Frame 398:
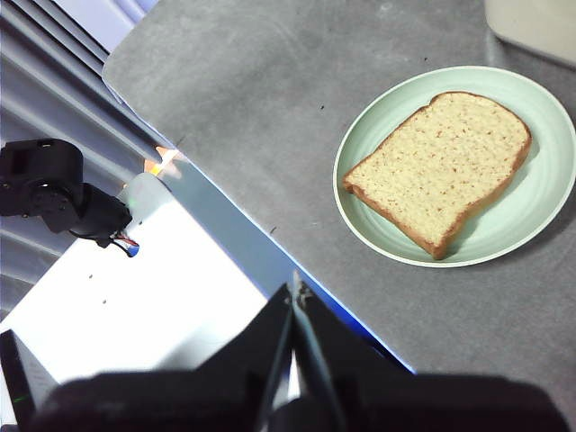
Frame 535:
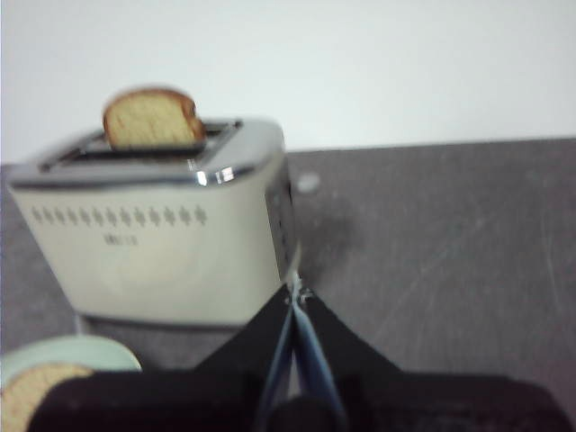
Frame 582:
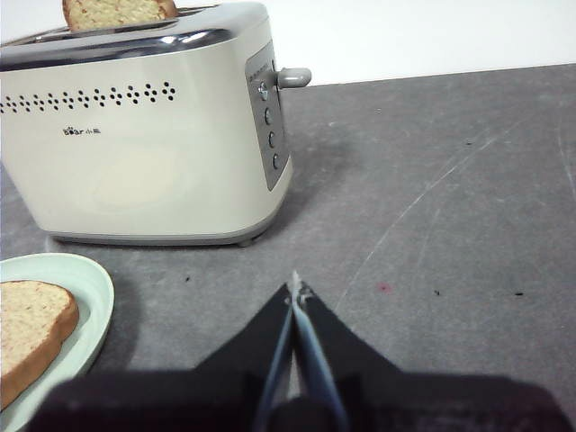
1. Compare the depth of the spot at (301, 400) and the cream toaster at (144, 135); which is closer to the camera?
The spot at (301, 400).
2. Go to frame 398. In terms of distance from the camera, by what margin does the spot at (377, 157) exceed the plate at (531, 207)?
Roughly 61 mm.
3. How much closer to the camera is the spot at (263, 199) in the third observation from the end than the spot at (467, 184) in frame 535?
165 mm.
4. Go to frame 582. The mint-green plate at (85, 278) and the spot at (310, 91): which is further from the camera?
The spot at (310, 91).
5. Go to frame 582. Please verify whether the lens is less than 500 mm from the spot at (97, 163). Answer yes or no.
Yes.
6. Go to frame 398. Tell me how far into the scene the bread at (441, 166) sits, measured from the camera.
Roughly 353 mm.
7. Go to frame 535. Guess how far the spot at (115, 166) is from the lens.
Roughly 352 mm.
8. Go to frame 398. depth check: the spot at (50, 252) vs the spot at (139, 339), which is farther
The spot at (50, 252).
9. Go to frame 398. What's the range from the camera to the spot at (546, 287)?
Roughly 300 mm.
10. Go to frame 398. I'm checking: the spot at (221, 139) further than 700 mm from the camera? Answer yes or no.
No.
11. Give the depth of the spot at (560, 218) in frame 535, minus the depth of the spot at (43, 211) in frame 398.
110 mm.
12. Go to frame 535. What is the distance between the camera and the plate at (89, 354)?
Roughly 387 mm.
